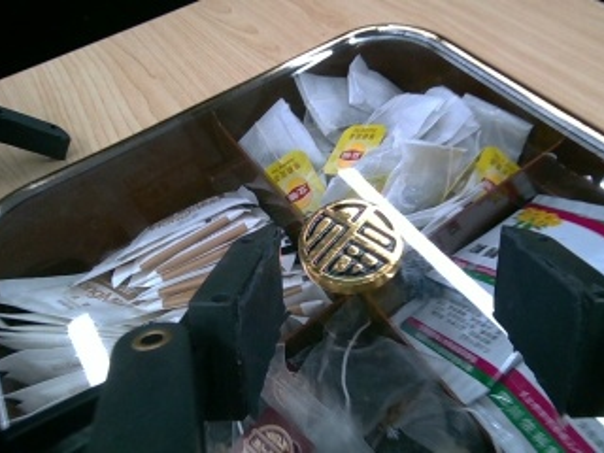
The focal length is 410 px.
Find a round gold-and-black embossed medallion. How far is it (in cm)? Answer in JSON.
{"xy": [350, 240], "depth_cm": 12.8}
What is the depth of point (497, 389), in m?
0.134
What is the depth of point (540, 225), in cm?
18.3
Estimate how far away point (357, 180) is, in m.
0.181
